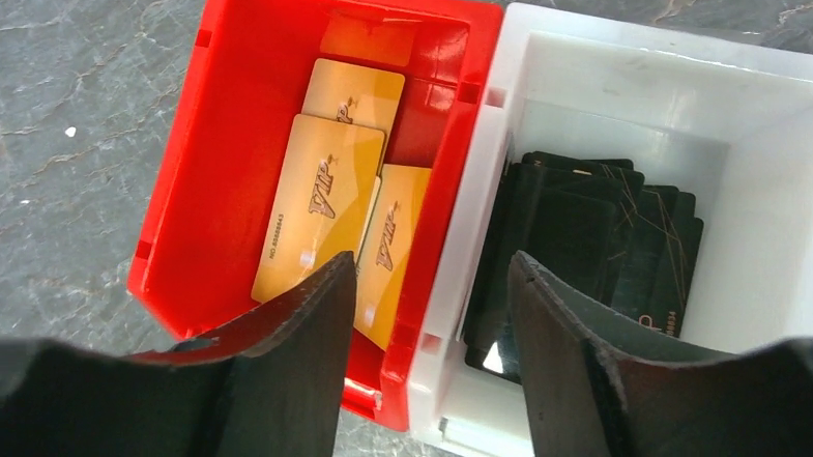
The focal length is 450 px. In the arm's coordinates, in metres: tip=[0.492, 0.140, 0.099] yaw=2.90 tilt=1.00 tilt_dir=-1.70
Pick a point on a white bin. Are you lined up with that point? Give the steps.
White bin: at (742, 122)
Spot straight below the gripper: (436, 259)
Offset right in the picture ≈ 0.120 m
Offset up in the picture ≈ 0.056 m
Picture right, in the arm's axes = (cos(yaw), sin(yaw)) = (cos(2.90), sin(2.90)) = (-0.971, 0.239)
Picture up, in the arm's axes = (-sin(yaw), cos(yaw)) = (-0.239, -0.971)
Move = offset right * picture right + offset up * picture up = 0.120 * (-0.971, 0.239) + 0.056 * (-0.239, -0.971) = (-0.130, -0.026) m
Goal = tip + move = (0.492, 0.140) + (-0.130, -0.026) = (0.362, 0.114) m
Distance to move = sqrt((-0.130)^2 + (-0.026)^2) = 0.133 m
Lined up (within 0.02 m)? 0.133 >= 0.02, so no
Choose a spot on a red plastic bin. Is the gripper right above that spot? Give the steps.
Red plastic bin: at (288, 17)
Spot straight below the gripper: (436, 259)
Offset right in the picture ≈ -0.070 m
Offset up in the picture ≈ 0.107 m
Picture right, in the arm's axes = (cos(yaw), sin(yaw)) = (cos(2.90), sin(2.90)) = (-0.971, 0.239)
Picture up, in the arm's axes = (-sin(yaw), cos(yaw)) = (-0.239, -0.971)
Move = offset right * picture right + offset up * picture up = -0.070 * (-0.971, 0.239) + 0.107 * (-0.239, -0.971) = (0.042, -0.121) m
Goal = tip + move = (0.492, 0.140) + (0.042, -0.121) = (0.534, 0.019) m
Distance to move = sqrt(0.042^2 + (-0.121)^2) = 0.128 m
Lined up (within 0.02 m)? 0.128 >= 0.02, so no
